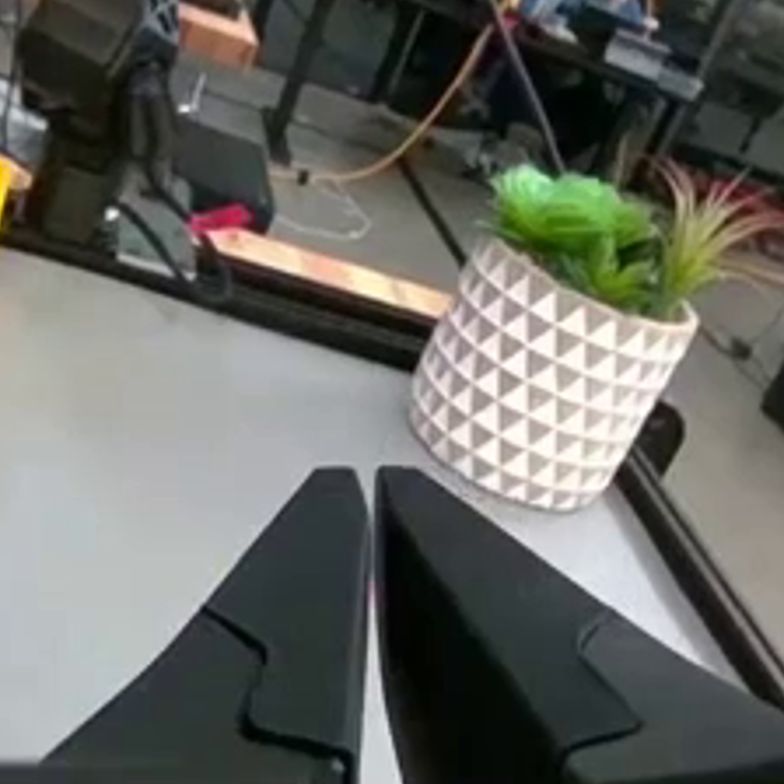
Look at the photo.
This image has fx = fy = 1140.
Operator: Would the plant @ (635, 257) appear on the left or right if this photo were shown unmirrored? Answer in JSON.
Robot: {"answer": "right"}
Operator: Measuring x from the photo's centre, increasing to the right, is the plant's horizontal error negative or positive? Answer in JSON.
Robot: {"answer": "positive"}
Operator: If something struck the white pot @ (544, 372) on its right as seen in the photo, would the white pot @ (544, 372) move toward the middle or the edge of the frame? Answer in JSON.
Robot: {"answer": "the middle"}
